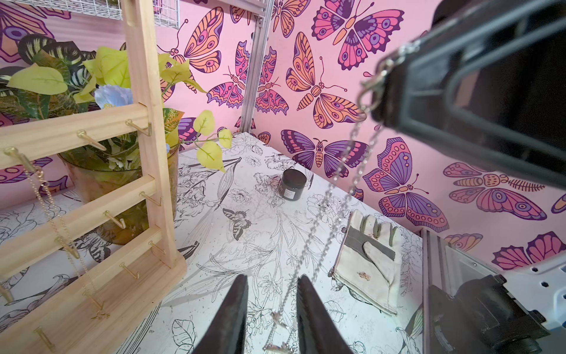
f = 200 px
The estimated width of the dark jar at column 293, row 180 is 7 cm.
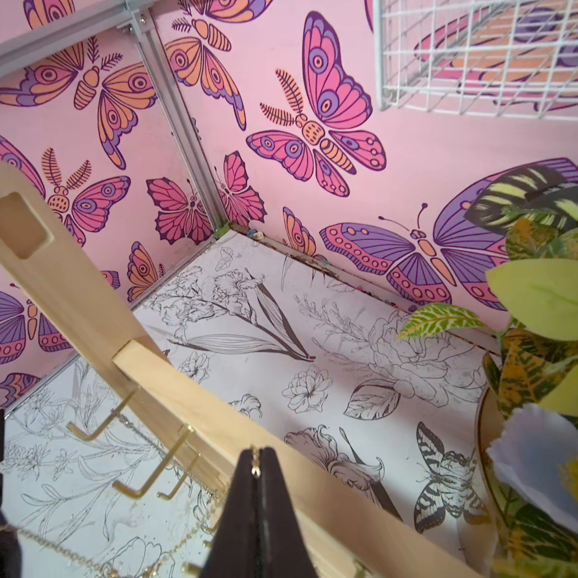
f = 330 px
The estimated width of the flower at column 310, row 382 is 5 cm.
